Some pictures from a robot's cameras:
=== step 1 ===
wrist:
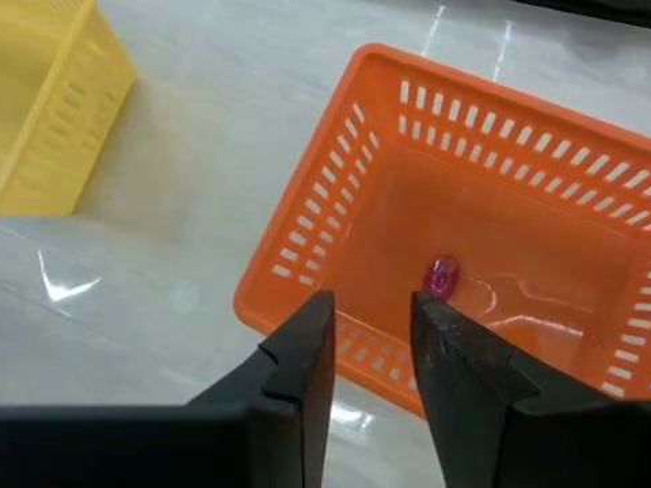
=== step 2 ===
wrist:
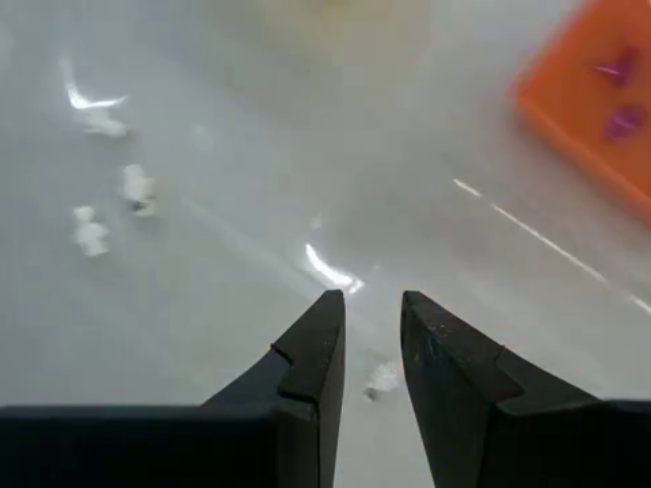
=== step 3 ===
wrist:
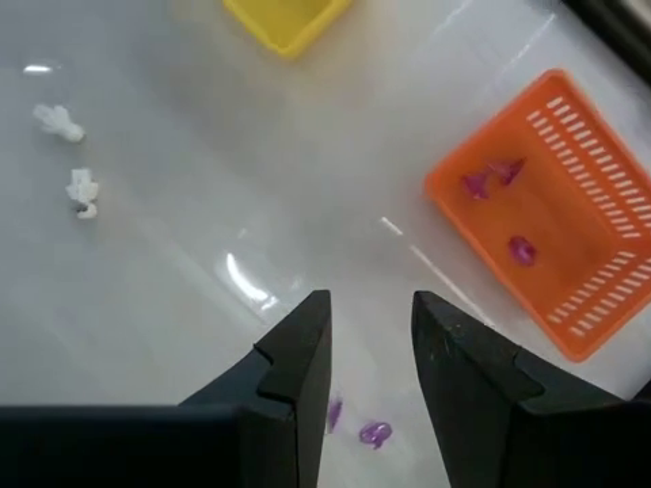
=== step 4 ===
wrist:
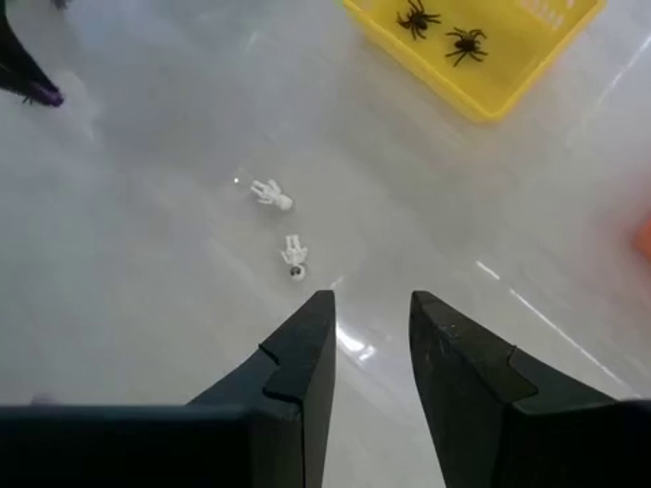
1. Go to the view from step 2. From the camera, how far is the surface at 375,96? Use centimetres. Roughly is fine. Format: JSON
{"result_cm": 27}
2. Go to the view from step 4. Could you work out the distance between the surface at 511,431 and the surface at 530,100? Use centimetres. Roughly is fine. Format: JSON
{"result_cm": 33}
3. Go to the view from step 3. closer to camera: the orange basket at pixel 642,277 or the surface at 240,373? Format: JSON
{"result": "surface at 240,373"}
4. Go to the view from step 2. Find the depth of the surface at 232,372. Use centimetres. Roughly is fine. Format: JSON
{"result_cm": 30}
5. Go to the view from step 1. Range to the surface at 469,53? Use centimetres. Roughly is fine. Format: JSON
{"result_cm": 22}
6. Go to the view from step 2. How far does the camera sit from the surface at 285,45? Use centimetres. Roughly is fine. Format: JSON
{"result_cm": 28}
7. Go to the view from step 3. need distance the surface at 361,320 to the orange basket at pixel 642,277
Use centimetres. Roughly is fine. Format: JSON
{"result_cm": 19}
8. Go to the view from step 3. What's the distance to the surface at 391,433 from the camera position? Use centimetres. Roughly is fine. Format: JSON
{"result_cm": 33}
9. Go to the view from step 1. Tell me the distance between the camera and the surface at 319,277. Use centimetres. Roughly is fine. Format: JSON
{"result_cm": 20}
